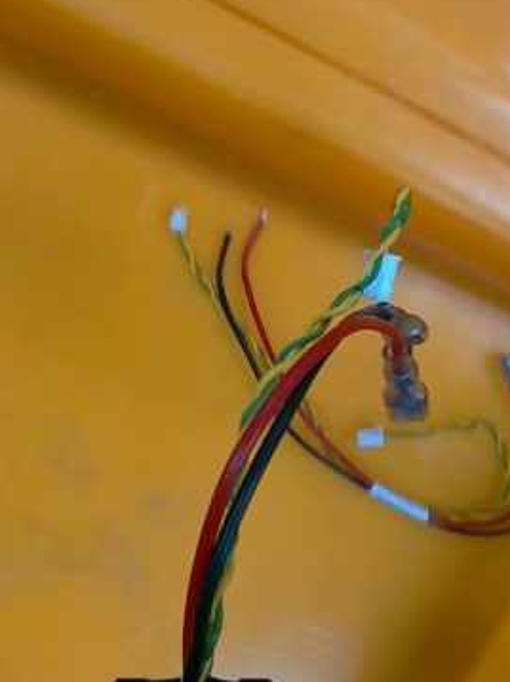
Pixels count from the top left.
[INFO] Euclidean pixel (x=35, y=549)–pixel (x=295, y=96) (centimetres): 17
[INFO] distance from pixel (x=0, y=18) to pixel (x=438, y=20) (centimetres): 12
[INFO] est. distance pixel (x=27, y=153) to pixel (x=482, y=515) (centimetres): 19
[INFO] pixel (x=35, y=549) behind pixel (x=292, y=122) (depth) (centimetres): 8
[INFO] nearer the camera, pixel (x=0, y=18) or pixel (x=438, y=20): pixel (x=0, y=18)
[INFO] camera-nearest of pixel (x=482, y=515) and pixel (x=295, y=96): pixel (x=295, y=96)
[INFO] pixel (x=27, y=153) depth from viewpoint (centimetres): 21
